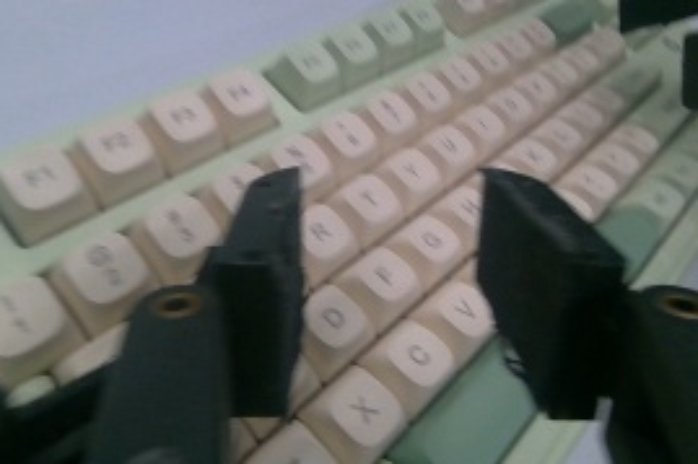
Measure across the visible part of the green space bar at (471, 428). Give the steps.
Real span ≈ 1.7 cm
Opposite edges: (439, 398), (501, 456)
Span in pixels = sqrt((501 - 439)^2 + (456 - 398)^2) = 85 px
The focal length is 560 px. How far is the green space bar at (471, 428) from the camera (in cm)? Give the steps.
Depth = focal length * real span / span in pixels = 560 * 1.7 / 85 = 11.2 cm
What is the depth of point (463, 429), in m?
0.117
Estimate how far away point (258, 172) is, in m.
0.140
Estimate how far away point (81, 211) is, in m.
0.124
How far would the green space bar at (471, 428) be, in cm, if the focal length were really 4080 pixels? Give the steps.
Depth = focal length * real span / span in pixels = 4080 * 1.7 / 85 = 81.6 cm
